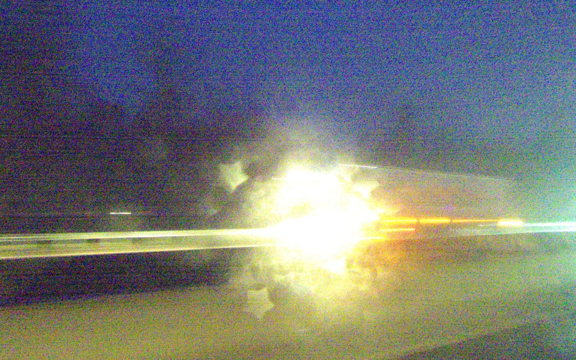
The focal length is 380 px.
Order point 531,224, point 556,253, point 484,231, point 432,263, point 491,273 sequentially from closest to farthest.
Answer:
point 432,263 → point 491,273 → point 556,253 → point 484,231 → point 531,224

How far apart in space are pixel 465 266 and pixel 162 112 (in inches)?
1213

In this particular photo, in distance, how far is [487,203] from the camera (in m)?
25.0

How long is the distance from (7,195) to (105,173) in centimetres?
1408

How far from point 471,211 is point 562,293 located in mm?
20585

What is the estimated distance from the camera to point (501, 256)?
487 cm

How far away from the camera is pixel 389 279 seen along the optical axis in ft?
12.7

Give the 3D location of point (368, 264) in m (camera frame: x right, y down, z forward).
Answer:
(0.86, 0.86, 3.91)

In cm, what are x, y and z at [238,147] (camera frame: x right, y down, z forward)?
(-367, -237, 2886)

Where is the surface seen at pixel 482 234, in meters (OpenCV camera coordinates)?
(3.67, 0.98, 6.93)

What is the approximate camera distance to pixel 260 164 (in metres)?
29.7

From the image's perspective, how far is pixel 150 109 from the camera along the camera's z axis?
30640mm

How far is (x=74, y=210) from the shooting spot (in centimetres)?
3846

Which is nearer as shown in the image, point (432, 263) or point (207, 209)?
point (432, 263)

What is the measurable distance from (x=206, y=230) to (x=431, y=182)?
1359cm

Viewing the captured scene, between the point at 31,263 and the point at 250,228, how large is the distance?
19150mm

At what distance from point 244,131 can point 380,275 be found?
86.5 feet

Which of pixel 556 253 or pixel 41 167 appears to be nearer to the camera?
pixel 556 253

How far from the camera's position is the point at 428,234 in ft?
21.2

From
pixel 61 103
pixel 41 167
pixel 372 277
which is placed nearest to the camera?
pixel 372 277

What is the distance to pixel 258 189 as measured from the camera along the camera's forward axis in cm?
3152

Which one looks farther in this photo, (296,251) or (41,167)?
(41,167)

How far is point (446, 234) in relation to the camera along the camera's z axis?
22.3 ft
